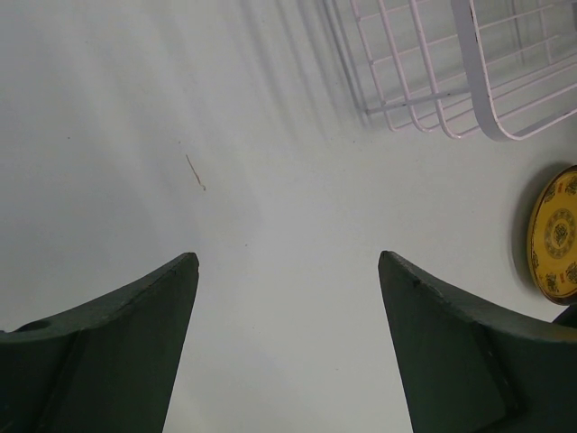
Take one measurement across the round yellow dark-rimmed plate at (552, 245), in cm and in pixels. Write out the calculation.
Real size ≈ 13.0 cm
Edge pixels: (552, 180), (552, 300)
Size in pixels = 300 − 180 = 120 px
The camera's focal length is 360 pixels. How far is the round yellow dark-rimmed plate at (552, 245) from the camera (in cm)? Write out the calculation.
Depth = focal length × real size ÷ size in pixels = 360 × 13.0 ÷ 120 = 39.0 cm
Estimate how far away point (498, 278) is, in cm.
36.3
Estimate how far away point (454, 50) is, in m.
0.314
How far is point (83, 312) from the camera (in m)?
0.085
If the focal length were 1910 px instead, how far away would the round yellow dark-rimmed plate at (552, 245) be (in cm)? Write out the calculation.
Depth = focal length × real size ÷ size in pixels = 1910 × 13.0 ÷ 120 = 206.9 cm
